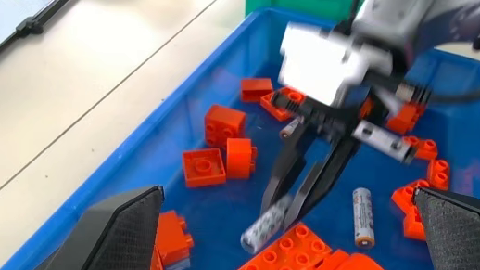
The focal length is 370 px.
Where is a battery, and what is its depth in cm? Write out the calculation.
Position in the image: (361, 196)
Edge pixels: (361, 188), (365, 247)
Apparent size = √((365 - 361)² + (247 - 188)²) = 59 px
Physical size ≈ 4.4 cm
Depth = focal length · physical size / apparent size = 370 · 4.4 / 59 = 27.6 cm
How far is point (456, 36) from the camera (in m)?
0.22
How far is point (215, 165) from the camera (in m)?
0.28
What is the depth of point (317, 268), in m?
0.22
